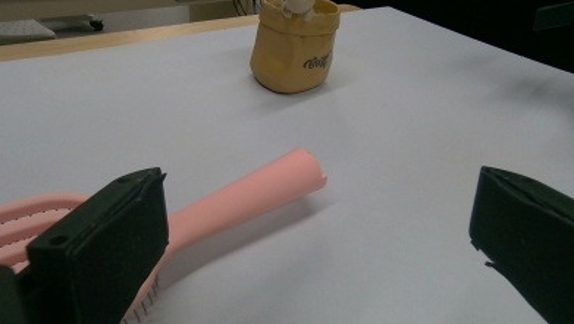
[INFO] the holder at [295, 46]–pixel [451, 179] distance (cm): 18
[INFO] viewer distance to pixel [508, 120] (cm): 34
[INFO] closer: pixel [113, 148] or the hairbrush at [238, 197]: hairbrush at [238, 197]
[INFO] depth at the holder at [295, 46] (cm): 29
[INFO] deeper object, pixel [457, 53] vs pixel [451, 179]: pixel [457, 53]
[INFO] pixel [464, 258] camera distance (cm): 19
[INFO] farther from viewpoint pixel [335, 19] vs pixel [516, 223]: pixel [335, 19]
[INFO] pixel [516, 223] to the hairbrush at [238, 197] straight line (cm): 13
